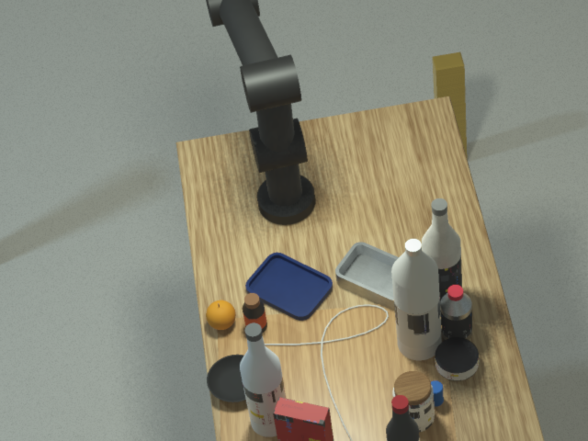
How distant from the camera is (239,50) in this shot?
3563 mm

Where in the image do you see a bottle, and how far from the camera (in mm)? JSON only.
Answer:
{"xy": [416, 302], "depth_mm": 3375}

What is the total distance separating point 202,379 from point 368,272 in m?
1.110

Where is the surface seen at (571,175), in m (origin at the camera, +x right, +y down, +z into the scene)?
(0.773, -0.124, 4.978)

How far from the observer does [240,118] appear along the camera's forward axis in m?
5.230

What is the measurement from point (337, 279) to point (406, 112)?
49.4 cm

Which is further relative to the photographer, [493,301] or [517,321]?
[517,321]

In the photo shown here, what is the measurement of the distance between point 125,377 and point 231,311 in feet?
3.840

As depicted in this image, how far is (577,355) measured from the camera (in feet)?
15.092

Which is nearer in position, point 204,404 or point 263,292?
point 263,292

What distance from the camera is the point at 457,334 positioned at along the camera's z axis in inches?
138.28

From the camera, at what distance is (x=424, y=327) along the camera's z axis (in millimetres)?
3439

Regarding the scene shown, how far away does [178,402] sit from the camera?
462.1 centimetres

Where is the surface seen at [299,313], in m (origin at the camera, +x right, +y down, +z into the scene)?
(0.010, 0.188, 3.605)

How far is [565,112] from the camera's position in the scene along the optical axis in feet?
16.827

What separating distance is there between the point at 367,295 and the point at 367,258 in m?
0.102

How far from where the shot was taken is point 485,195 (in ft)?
16.283

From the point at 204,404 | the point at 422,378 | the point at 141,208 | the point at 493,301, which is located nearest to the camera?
the point at 422,378
